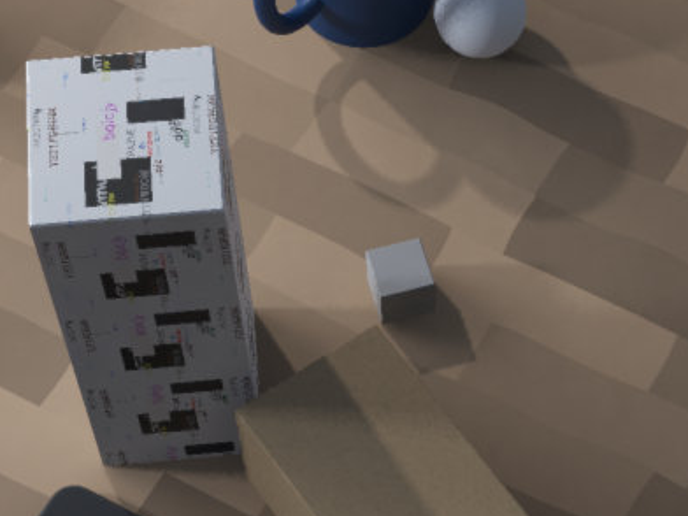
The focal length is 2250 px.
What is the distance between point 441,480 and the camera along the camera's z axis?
2.882ft

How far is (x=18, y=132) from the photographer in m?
1.04

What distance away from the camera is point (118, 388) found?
2.942ft

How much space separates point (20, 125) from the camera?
1.05m

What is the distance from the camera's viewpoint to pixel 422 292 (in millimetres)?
971
